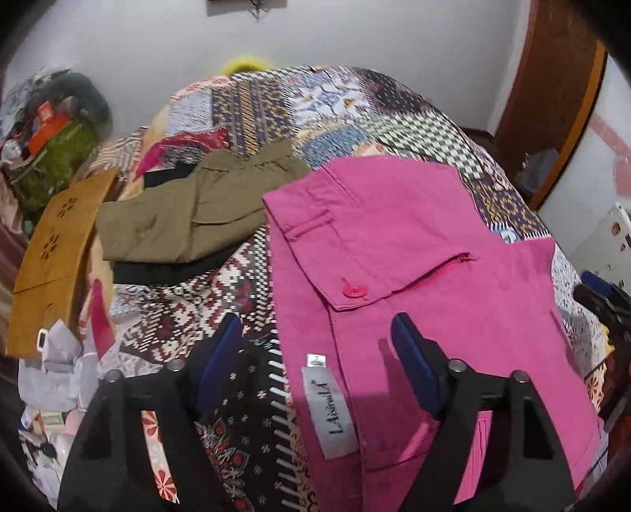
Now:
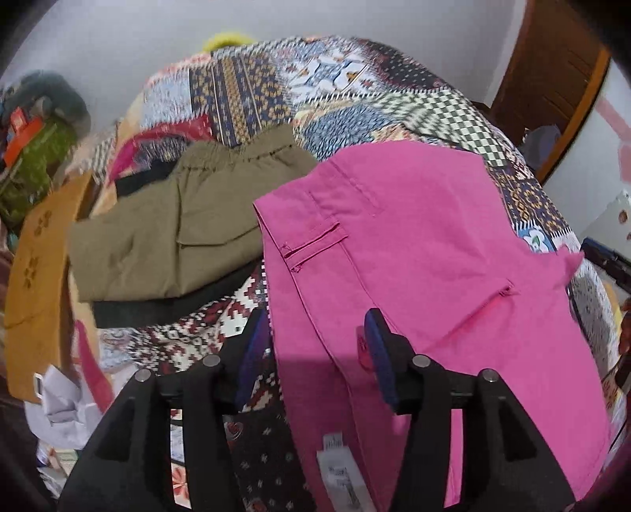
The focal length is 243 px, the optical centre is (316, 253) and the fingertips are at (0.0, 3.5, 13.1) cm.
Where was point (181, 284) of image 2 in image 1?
[192, 253]
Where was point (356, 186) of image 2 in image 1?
[342, 186]
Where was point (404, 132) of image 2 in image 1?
[378, 145]
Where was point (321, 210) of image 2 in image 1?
[315, 201]
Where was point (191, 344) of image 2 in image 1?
[192, 302]
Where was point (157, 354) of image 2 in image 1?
[161, 308]
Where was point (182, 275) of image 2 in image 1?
[193, 245]
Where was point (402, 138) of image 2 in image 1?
[378, 151]
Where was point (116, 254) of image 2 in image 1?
[141, 227]
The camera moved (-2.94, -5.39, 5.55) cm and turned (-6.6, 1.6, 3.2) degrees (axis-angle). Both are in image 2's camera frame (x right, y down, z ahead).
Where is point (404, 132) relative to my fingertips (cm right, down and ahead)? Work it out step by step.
Same point in image 1: (378, 145)
Lens distortion: too large to triangulate
Depth ~ 23.0 cm
Right of the camera ~ 9.7 cm
Down from the camera ~ -13.4 cm
Offset = (right, down, depth) - fingertips = (9.7, -13.4, 23.0) - (0.0, 3.5, 13.1) = (9.7, -16.9, 9.9) cm
Between the fingers? no
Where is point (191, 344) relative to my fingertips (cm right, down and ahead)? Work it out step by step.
Same point in image 1: (192, 302)
Lens distortion: too large to triangulate
Depth ~ 21.1 cm
Right of the camera ~ -12.8 cm
Down from the camera ~ 9.2 cm
Offset = (right, down, depth) - fingertips = (-12.8, 9.2, 21.1) - (0.0, 3.5, 13.1) = (-12.8, 5.7, 8.0) cm
Between the fingers? no
